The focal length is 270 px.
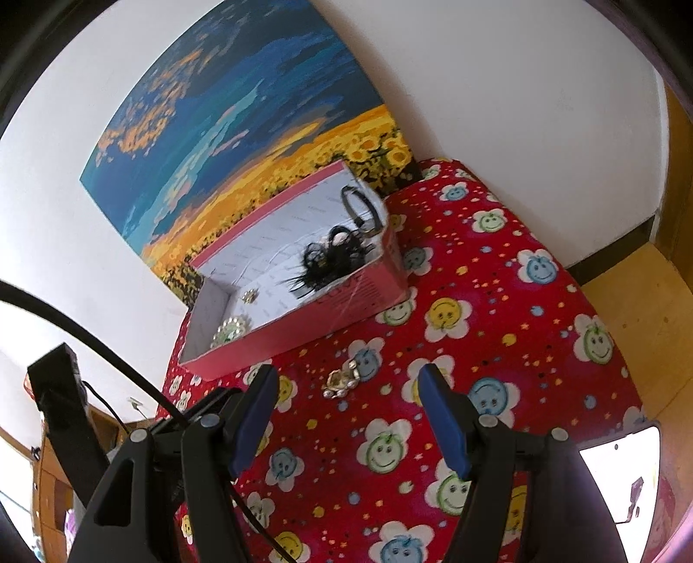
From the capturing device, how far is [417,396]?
166 millimetres

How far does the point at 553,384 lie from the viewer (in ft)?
0.385

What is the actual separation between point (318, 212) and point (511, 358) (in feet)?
0.895

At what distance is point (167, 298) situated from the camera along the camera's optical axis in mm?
528

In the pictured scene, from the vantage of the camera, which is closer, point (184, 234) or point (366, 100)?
point (366, 100)

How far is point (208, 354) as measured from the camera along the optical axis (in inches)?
9.67

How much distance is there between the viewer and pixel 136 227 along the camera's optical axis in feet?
1.147

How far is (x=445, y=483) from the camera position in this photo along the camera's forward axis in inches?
4.71

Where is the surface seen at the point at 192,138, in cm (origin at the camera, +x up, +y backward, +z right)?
(22.6, -27.2, -21.6)

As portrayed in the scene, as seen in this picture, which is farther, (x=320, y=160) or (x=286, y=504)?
(x=320, y=160)

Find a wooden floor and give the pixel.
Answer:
(641, 312)

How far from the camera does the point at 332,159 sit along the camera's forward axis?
1.024ft

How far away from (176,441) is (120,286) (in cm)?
67.6

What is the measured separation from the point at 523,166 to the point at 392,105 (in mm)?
247

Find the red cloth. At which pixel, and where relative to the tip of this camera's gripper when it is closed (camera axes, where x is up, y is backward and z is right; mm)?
(498,347), offset (6, -24, 99)

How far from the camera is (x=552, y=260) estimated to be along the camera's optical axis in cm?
16.2

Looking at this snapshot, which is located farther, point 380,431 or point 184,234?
point 184,234

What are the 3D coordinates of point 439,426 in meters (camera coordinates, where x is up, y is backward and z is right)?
(-0.045, -0.083, 0.033)

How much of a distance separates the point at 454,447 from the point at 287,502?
15.8 cm
